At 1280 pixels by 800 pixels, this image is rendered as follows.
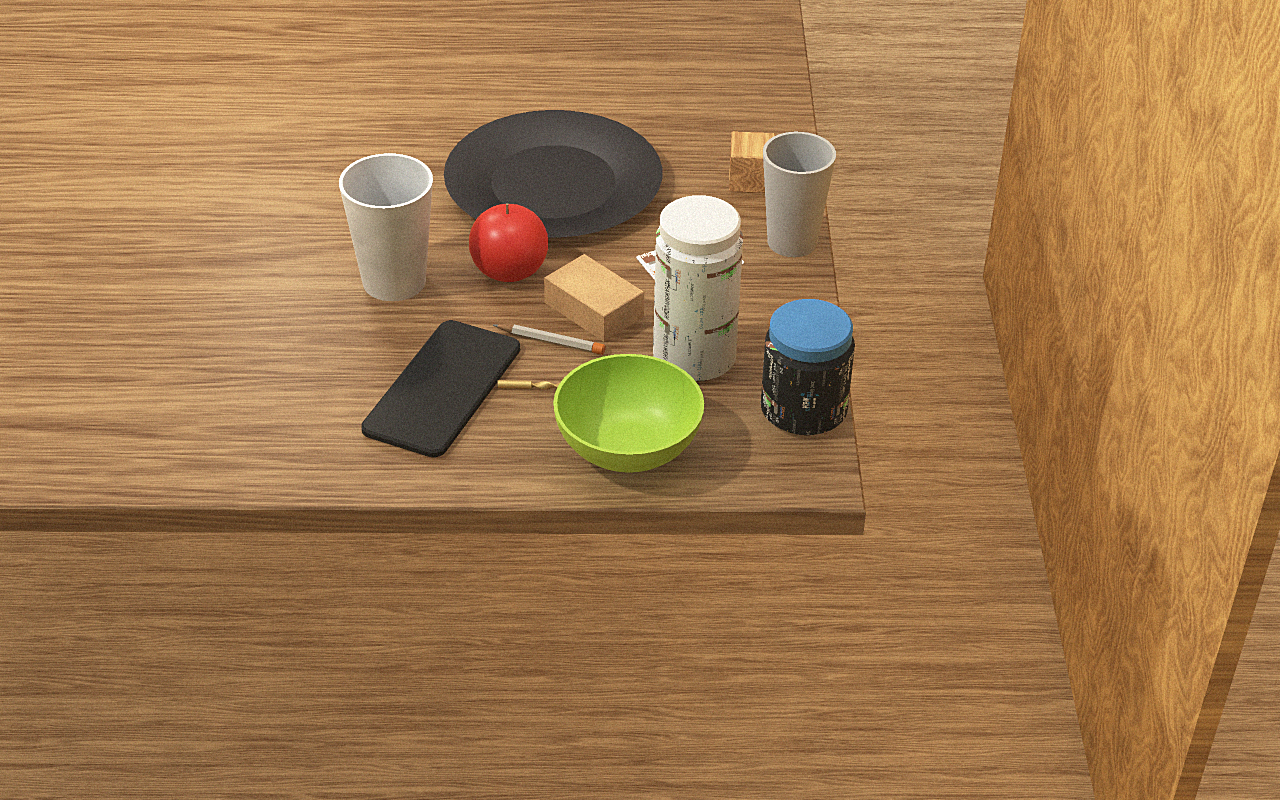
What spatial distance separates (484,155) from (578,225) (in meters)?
0.148

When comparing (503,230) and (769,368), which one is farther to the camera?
(503,230)

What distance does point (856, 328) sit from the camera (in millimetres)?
2782

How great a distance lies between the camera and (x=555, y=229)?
1.909m

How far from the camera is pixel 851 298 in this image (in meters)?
2.830

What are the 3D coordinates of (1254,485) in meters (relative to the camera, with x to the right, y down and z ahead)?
(0.497, 0.069, 1.663)

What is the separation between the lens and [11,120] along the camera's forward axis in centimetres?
205.2

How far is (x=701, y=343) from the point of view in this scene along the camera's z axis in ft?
5.695

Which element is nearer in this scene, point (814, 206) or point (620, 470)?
point (620, 470)

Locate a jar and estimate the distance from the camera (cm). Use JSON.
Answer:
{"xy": [698, 285], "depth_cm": 169.4}

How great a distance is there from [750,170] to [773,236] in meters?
0.094

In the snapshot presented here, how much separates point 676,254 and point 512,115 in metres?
0.425

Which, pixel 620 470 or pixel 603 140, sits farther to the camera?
pixel 603 140

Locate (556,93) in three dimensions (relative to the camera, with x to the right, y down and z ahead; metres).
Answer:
(-0.085, -0.313, 2.102)

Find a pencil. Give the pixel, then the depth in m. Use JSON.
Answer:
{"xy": [554, 338], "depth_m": 1.800}

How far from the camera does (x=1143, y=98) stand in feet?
6.609

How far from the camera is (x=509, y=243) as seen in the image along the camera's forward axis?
182.4 cm

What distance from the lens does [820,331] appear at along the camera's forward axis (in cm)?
167.4

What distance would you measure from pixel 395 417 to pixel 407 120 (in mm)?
453
